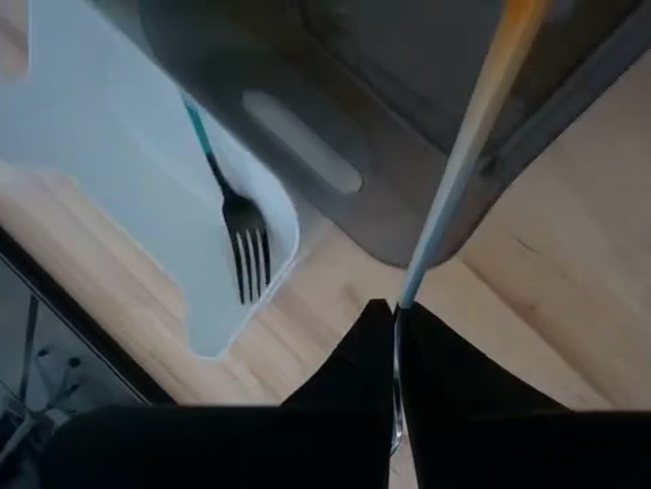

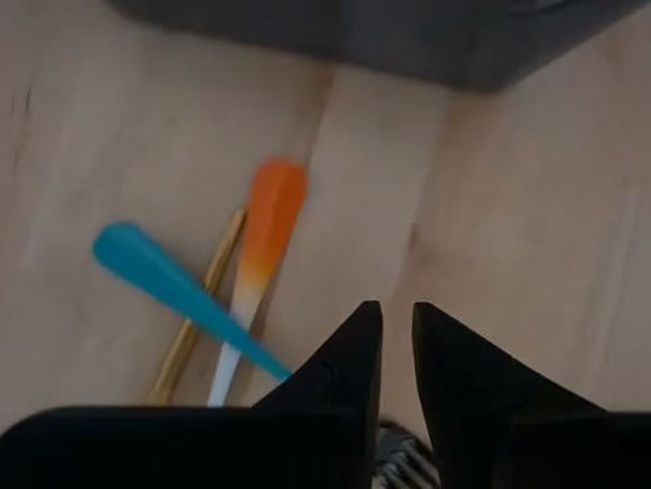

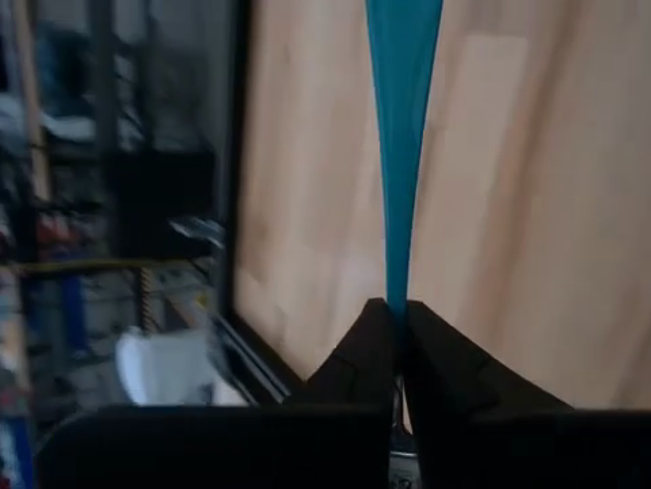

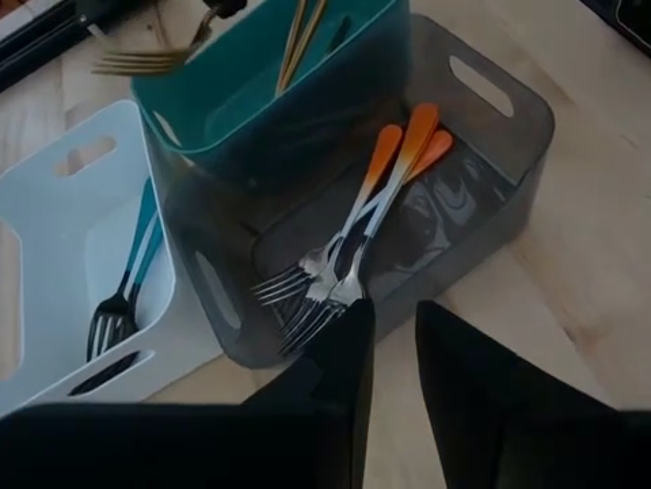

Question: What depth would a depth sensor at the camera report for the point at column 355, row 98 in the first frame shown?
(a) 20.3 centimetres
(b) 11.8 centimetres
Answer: a

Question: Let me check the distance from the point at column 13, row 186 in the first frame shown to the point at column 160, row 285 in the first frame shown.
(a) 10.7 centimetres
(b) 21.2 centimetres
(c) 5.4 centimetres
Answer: b

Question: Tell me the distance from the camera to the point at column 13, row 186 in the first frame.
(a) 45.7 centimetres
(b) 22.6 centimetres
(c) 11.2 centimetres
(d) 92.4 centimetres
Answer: a

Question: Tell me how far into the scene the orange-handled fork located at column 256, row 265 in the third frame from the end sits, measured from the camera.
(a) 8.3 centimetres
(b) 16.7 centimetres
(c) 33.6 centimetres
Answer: b

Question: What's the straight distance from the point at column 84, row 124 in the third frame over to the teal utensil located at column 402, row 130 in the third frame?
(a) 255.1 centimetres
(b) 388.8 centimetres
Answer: a

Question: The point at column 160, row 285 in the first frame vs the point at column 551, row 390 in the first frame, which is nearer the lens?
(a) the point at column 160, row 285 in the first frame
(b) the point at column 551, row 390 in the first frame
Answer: b

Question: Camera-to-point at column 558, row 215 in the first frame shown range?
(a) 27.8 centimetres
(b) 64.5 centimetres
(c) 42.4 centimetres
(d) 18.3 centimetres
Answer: d

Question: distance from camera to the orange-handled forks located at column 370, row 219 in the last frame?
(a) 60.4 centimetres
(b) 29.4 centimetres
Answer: b

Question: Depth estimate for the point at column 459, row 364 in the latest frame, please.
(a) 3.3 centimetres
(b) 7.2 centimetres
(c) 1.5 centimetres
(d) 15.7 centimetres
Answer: b

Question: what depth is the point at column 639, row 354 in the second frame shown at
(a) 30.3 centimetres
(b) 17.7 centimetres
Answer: b

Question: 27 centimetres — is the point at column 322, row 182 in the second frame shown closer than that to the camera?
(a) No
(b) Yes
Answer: b

